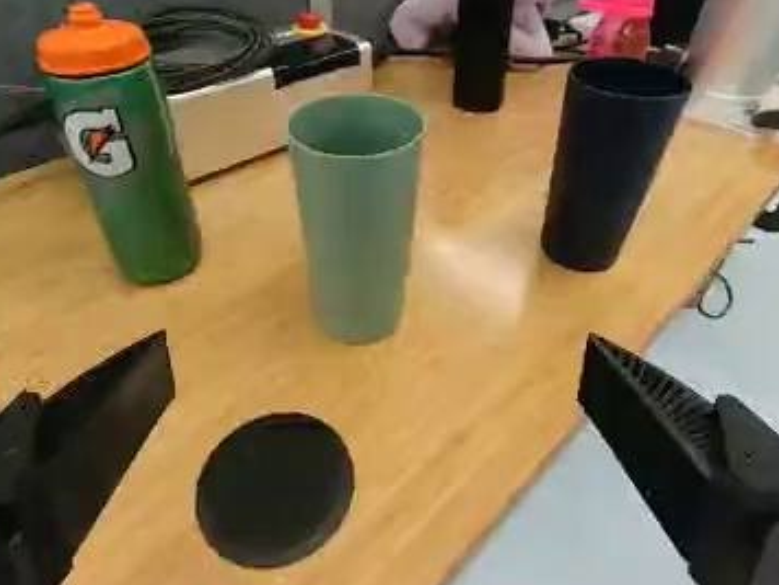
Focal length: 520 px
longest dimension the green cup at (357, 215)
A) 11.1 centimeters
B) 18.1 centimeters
B)
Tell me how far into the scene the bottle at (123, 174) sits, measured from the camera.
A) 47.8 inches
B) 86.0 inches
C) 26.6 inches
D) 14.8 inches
D)
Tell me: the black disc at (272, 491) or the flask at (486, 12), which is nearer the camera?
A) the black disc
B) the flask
A)
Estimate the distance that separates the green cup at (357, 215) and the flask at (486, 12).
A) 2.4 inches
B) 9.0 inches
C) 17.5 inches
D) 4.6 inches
C)
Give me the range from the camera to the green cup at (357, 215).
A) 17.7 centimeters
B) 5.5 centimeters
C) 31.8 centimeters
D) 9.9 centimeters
C)
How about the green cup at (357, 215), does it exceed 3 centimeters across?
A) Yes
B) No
A)
